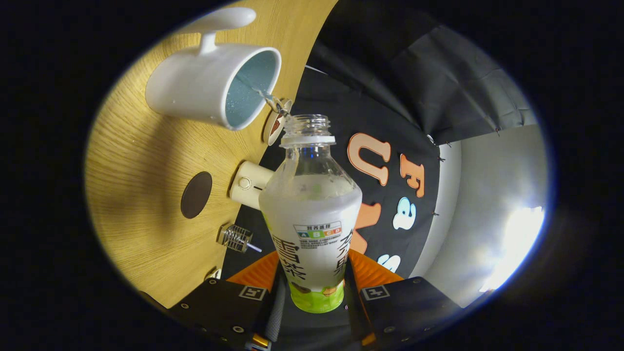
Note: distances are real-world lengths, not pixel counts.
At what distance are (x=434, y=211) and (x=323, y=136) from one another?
1383 millimetres

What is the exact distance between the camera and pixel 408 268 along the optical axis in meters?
0.869

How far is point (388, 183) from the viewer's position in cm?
84.2

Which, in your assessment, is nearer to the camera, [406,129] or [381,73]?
[381,73]

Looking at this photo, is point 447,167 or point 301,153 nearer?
point 301,153

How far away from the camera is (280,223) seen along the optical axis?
0.246 feet

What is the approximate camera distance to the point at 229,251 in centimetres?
56.2

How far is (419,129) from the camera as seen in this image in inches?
41.97

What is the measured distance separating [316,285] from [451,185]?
71.80 inches

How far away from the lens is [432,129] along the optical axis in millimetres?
1010

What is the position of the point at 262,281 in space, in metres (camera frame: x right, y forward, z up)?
(-0.035, 0.080, -0.075)

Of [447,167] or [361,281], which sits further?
[447,167]

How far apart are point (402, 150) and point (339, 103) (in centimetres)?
53.6

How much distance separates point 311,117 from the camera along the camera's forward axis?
0.076 meters

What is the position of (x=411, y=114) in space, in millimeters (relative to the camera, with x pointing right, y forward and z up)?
(703, 930, 573)

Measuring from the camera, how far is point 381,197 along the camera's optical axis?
810 millimetres

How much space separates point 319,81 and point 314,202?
1038 mm

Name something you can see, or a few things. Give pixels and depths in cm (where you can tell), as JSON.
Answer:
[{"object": "bottle", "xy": [311, 214], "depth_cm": 6.9}, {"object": "small round dish", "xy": [275, 126]}, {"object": "white cup", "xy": [214, 83]}, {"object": "wooden table", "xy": [141, 161]}, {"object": "thin clear stream", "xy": [268, 97]}, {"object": "button", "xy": [246, 184], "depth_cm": 37.6}]
